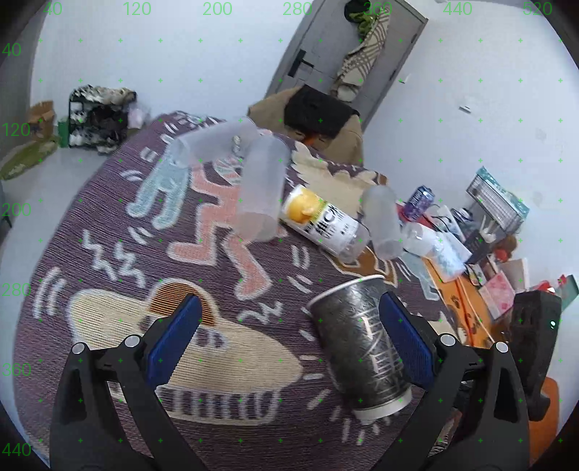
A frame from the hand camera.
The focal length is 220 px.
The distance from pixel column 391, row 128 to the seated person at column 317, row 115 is 85.4 cm.
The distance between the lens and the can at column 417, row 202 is 58.5 cm.
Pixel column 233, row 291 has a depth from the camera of 22.7 cm.
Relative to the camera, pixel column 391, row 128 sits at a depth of 142.4 cm.
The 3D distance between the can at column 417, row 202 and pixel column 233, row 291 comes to 59.0 cm.
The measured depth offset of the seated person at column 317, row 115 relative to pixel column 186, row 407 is 79.2 cm.
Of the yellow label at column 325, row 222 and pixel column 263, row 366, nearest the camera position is pixel column 263, row 366.
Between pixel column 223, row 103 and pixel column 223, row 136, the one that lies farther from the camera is pixel column 223, row 103.
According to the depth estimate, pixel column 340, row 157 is 90.9 cm from the camera.
